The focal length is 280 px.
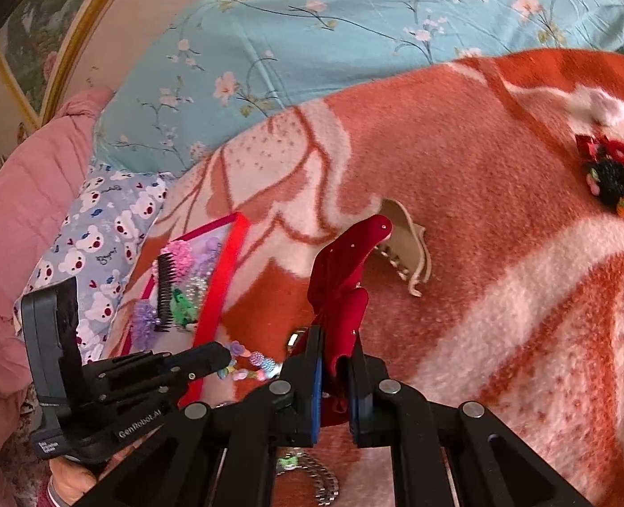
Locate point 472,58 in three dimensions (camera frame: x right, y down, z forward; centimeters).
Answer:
(24.1, -30.8, 29.2)

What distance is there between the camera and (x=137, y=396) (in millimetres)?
131

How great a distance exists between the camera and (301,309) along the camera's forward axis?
0.947 ft

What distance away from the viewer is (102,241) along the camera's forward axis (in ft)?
1.677

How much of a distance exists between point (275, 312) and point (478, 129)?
0.319 meters

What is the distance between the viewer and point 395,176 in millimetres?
303

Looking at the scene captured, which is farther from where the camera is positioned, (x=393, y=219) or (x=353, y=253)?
(x=393, y=219)

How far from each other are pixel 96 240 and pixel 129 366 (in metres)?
0.504

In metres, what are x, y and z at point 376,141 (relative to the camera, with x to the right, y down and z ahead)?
(0.088, -0.158, 0.356)

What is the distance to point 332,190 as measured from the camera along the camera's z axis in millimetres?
366

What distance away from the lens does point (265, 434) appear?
56 mm

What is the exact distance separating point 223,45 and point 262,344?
499mm

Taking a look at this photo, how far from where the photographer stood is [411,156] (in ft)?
0.983

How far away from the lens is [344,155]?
38.3cm

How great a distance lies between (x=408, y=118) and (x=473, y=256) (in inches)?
9.77

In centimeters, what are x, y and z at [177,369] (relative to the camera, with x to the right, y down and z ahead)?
(-9.8, 8.2, 16.8)

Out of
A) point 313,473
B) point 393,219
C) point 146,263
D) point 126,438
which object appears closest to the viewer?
point 126,438

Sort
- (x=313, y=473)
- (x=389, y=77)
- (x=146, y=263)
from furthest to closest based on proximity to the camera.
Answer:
(x=146, y=263), (x=389, y=77), (x=313, y=473)

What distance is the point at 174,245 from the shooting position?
17.46 inches

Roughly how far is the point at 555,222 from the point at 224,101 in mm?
562

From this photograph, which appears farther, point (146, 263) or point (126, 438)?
point (146, 263)

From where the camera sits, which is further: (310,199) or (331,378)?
(310,199)

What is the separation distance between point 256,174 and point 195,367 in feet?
1.217
